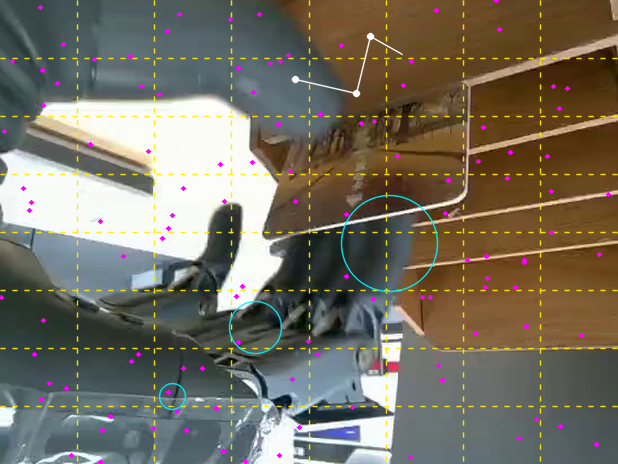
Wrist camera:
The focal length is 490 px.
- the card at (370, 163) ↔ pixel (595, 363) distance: 22.3 cm.
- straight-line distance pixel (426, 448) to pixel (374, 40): 25.6 cm.
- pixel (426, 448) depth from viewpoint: 30.4 cm.
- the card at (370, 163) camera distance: 12.5 cm.
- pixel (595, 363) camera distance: 26.7 cm.
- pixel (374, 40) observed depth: 14.3 cm.
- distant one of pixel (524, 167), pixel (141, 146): Pixel (141, 146).
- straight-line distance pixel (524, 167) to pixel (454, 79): 5.1 cm.
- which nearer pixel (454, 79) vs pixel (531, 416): Pixel (454, 79).
